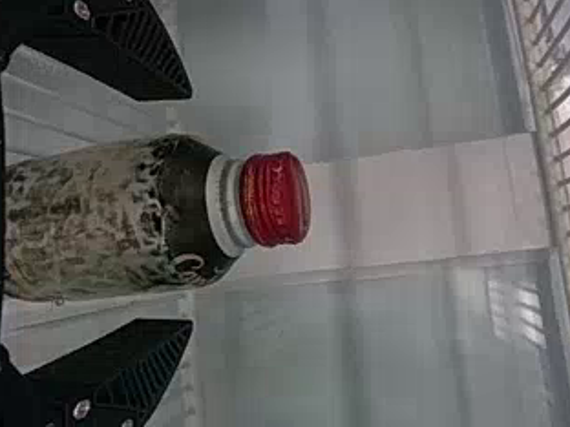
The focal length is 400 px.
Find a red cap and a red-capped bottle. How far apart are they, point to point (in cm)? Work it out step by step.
Red cap: at (273, 185), depth ~ 14.8 cm
Red-capped bottle: at (137, 214), depth ~ 14.0 cm
Offset across the image ~ 4.8 cm
Depth offset = 14.8 - 14.0 = 0.8 cm
Distance = sqrt(offset across the image**2 + depth offset**2) = sqrt(4.8**2 + 0.8**2) = 4.9 cm
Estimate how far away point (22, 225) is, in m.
0.147
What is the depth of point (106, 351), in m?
0.131
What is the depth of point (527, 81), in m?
0.291
